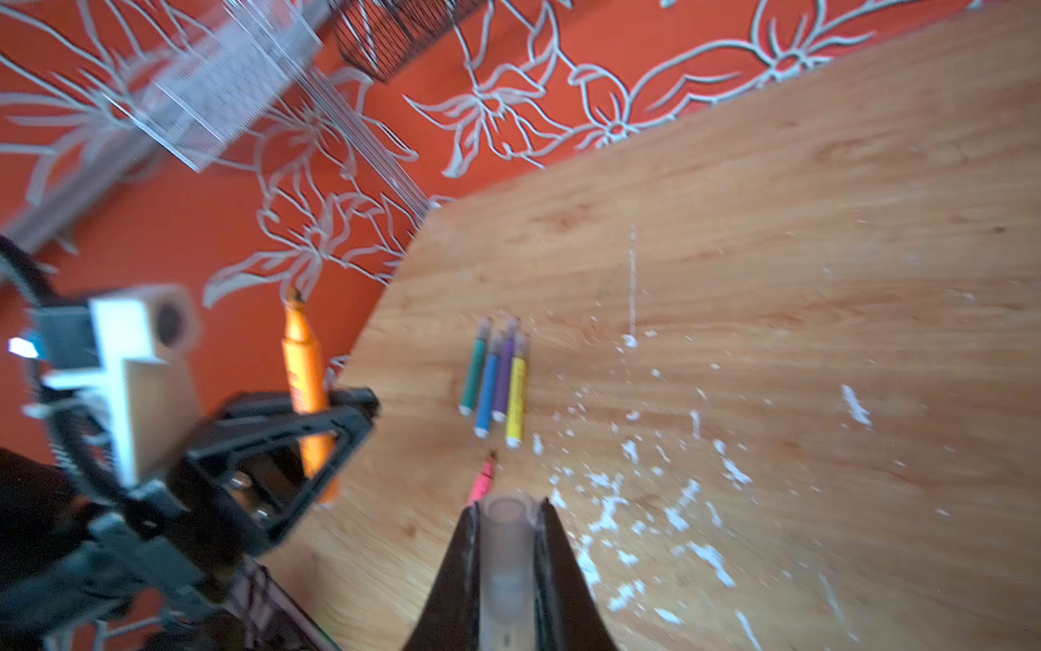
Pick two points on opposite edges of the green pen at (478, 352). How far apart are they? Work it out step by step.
True size ≈ 13.9 cm
Edge pixels: (464, 415), (487, 318)
Size in the image = √((487 − 464)² + (415 − 318)²) = 100 px
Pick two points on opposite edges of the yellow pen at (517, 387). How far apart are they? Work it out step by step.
True size ≈ 13.8 cm
Edge pixels: (513, 448), (521, 332)
Size in the image = √((521 − 513)² + (448 − 332)²) = 116 px
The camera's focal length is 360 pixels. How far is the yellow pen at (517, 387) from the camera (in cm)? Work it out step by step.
Depth = focal length × true size ÷ size in the image = 360 × 13.8 ÷ 116 = 42.8 cm
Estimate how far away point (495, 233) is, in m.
0.663
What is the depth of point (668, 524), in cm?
27.7
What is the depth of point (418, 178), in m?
0.876
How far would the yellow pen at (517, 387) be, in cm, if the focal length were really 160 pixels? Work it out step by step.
Depth = focal length × true size ÷ size in the image = 160 × 13.8 ÷ 116 = 19.0 cm
